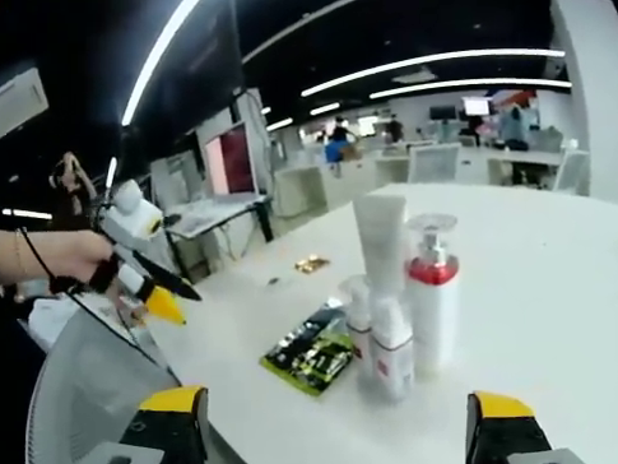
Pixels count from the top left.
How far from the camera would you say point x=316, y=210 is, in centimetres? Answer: Approximately 391.1 cm
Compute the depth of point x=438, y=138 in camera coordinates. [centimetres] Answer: Approximately 426.3 cm
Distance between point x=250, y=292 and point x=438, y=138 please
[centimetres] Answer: Approximately 484.8 cm
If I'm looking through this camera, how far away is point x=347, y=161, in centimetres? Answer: Approximately 300.6 cm
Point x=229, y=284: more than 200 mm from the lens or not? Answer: Yes
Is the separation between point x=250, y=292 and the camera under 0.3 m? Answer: No
